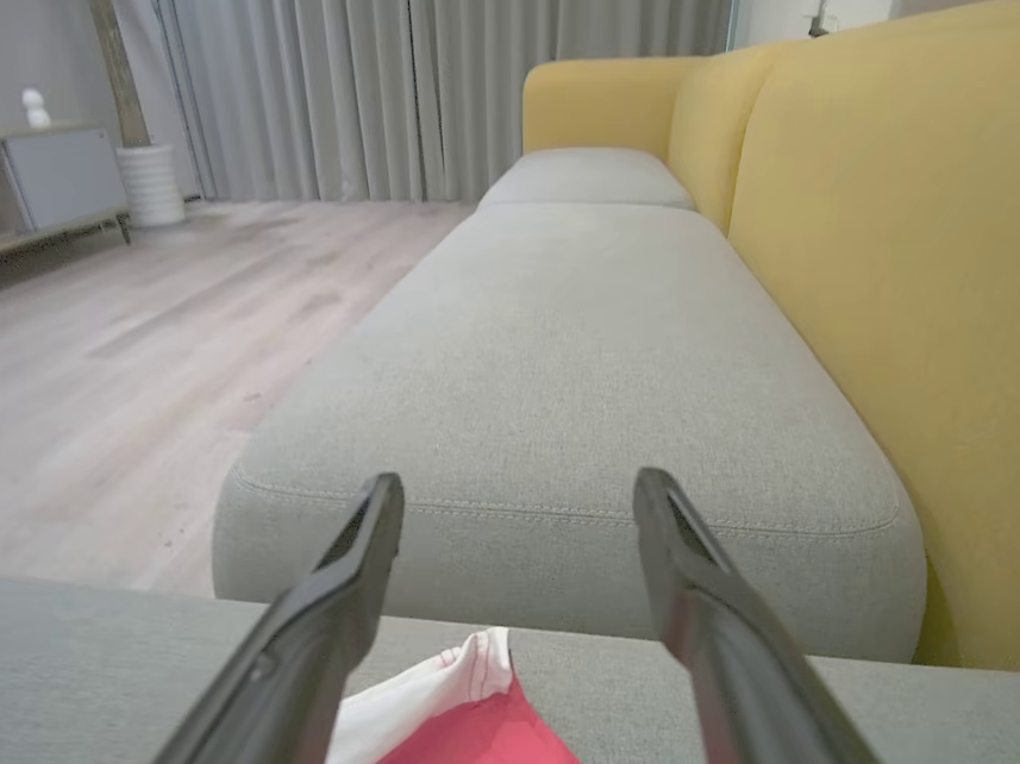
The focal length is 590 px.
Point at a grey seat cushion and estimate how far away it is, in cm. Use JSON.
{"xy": [581, 351], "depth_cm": 57.7}
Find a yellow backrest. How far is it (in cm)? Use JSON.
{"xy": [1003, 202], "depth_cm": 41.7}
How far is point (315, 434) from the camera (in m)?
0.484
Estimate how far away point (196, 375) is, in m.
1.404
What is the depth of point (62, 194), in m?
2.177
